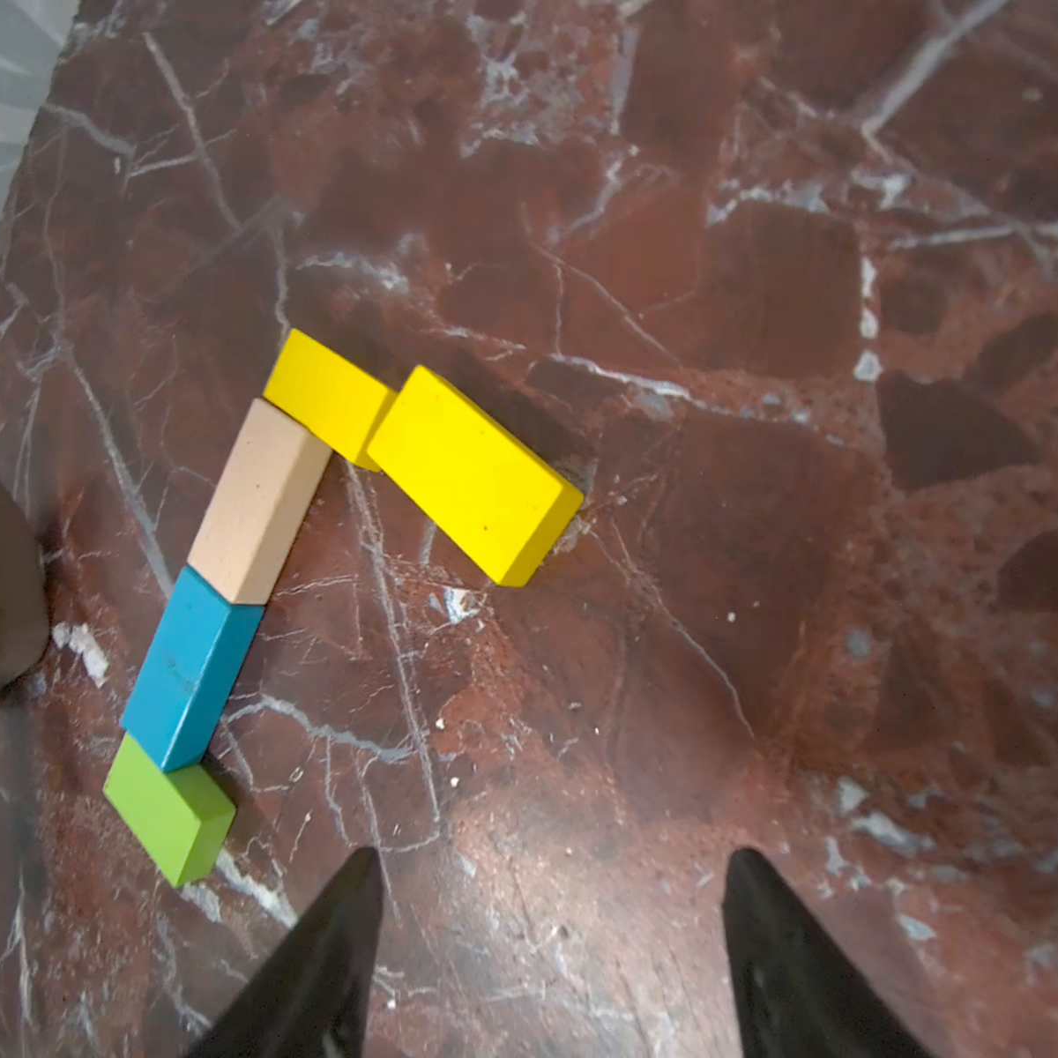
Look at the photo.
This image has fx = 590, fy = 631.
Hey, how wide's the yellow block at (479, 482)?
=> 3.1cm
Actual length of the teal block at (203, 637), please.
=> 5.9cm
How long is the tan block at (273, 468)?
=> 5.9cm
I'd like to know the width of the tan block at (273, 468).
=> 3.2cm
I'm about to grab the teal block at (203, 637). How wide is it?
=> 3.2cm
Can you estimate how long the small green block at (179, 813) is?
=> 5.4cm
